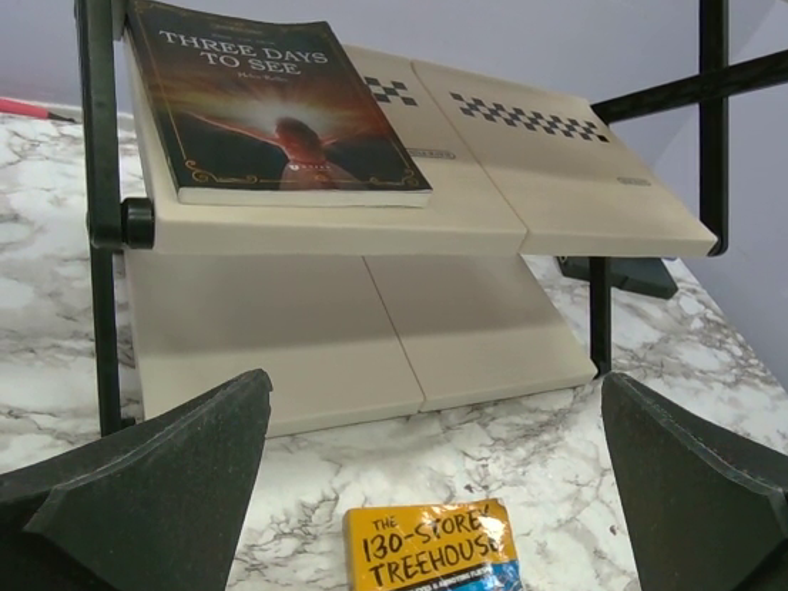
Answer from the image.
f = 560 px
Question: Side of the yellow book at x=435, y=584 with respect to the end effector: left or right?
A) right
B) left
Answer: B) left

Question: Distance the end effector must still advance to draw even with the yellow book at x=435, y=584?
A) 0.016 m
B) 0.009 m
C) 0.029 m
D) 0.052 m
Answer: C) 0.029 m

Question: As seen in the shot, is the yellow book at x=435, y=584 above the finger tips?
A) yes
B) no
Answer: B) no

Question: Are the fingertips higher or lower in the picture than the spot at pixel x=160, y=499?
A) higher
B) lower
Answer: A) higher

